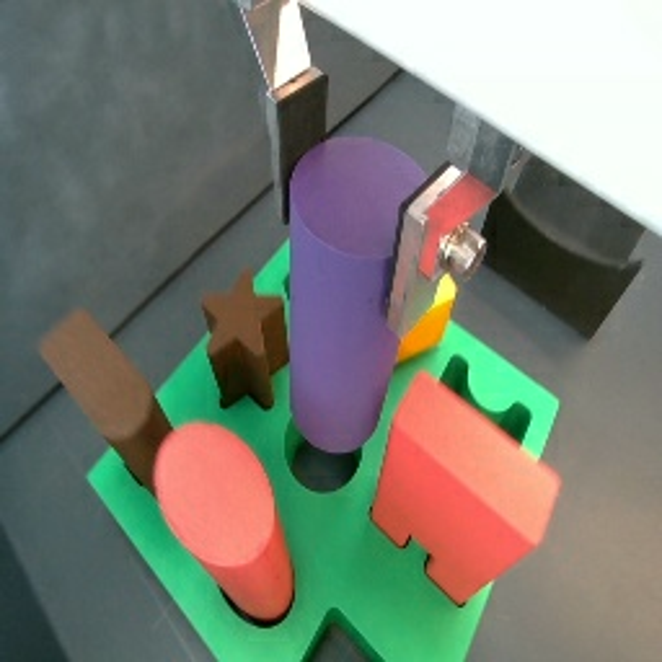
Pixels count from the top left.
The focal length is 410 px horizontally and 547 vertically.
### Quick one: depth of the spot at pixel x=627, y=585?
0.277 metres

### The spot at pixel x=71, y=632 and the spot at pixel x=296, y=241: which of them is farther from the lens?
the spot at pixel x=71, y=632

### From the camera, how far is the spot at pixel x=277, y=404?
0.285 metres

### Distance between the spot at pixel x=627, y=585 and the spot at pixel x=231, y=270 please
0.373 metres

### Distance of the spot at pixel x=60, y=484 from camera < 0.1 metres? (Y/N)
N

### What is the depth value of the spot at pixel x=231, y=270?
0.406 metres

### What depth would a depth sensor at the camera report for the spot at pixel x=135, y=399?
0.173 metres

